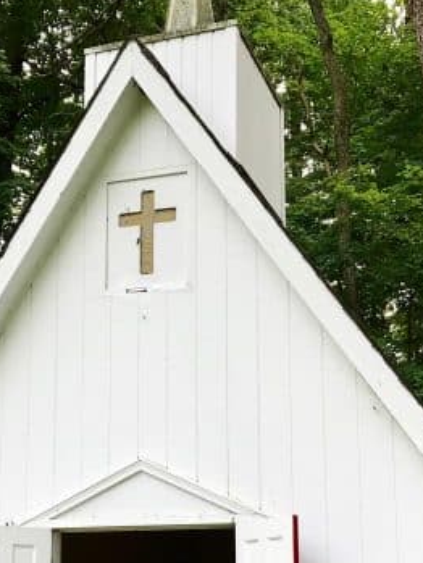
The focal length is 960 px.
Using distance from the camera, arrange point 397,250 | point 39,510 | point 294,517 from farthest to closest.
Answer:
point 397,250 → point 39,510 → point 294,517

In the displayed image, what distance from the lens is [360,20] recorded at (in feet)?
55.2

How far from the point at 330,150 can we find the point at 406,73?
6.30 feet

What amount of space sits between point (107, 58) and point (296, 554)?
466 centimetres

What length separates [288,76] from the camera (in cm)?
1804

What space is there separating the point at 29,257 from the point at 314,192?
9185 mm

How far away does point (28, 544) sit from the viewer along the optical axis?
21.2ft

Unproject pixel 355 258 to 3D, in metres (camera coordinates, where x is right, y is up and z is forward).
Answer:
(2.18, 0.31, 14.98)

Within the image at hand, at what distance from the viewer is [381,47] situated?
53.7ft

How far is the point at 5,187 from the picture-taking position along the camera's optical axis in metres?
16.6

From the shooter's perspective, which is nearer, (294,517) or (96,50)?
(294,517)

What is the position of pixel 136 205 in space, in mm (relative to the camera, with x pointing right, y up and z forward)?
(-544, 534, 7043)

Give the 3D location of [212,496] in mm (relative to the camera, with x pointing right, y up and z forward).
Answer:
(10, -1410, 6229)

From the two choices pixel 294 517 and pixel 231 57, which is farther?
pixel 231 57

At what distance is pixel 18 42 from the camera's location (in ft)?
60.6

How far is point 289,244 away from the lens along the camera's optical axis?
6.38m

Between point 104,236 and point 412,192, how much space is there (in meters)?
9.26

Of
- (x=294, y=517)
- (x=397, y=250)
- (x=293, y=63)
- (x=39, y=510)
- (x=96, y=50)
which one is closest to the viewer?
(x=294, y=517)

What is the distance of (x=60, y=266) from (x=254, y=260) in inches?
57.9

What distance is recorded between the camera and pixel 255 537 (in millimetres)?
5880

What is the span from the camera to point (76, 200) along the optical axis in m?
7.15

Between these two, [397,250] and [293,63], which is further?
[293,63]

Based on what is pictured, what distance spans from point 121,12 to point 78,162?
11570 mm
